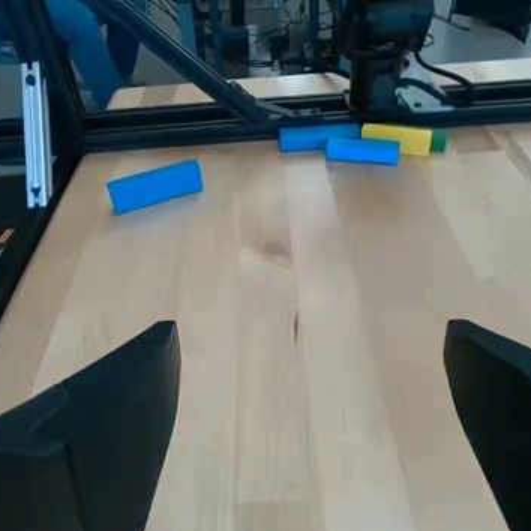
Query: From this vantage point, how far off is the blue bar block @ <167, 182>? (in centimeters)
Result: 47.7 cm
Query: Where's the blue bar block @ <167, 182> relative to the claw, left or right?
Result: left
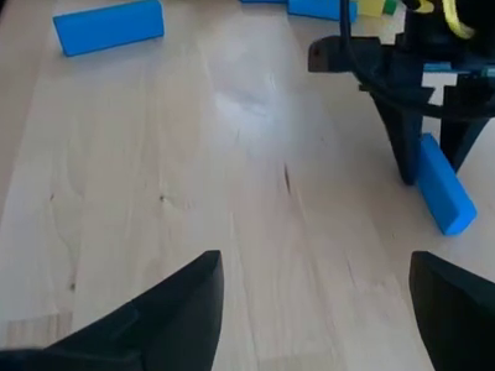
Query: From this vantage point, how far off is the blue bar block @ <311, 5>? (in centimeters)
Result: 43.1 cm
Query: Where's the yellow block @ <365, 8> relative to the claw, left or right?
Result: right
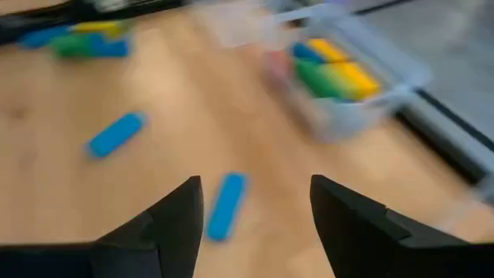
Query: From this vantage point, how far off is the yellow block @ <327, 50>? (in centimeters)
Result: 41.6 cm
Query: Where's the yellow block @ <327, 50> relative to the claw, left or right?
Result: right
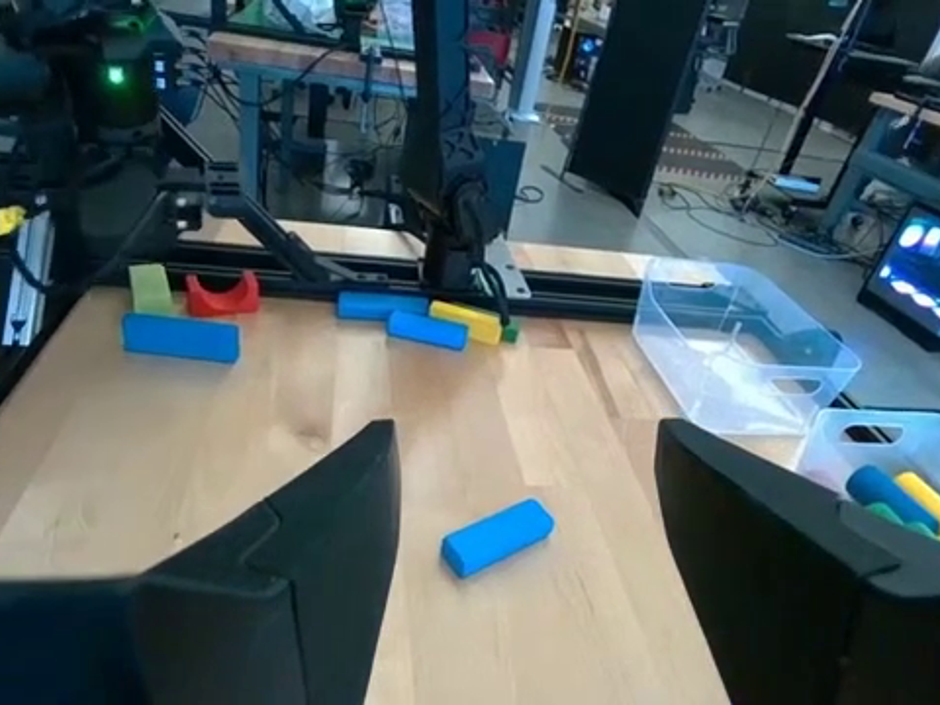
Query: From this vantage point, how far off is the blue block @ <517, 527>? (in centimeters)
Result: 41.9 cm
